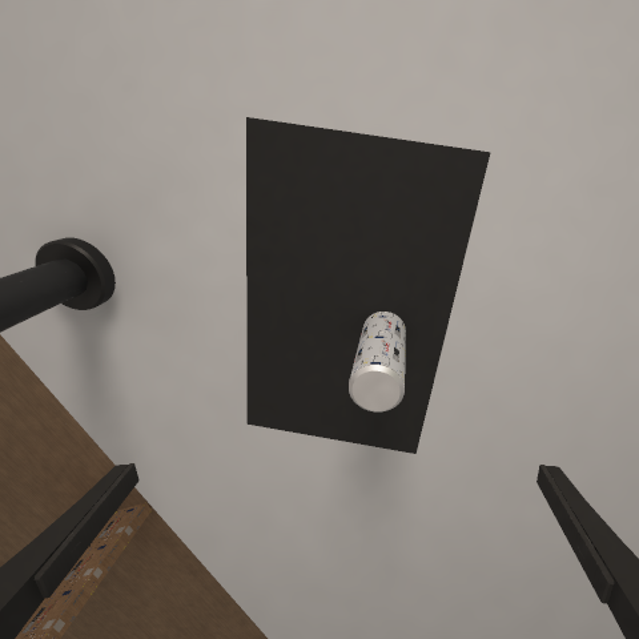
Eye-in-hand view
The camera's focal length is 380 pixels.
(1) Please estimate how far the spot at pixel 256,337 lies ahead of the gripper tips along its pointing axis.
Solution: The remaining forward travel before the fingers are even with the spot at pixel 256,337 is 377 millimetres.
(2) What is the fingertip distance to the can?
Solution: The can lies roughly 248 millimetres from the fingertips.
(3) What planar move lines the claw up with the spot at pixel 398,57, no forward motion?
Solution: Depth aside, aligning with the spot at pixel 398,57 needs a move of 33 millimetres to the right and 178 millimetres up.
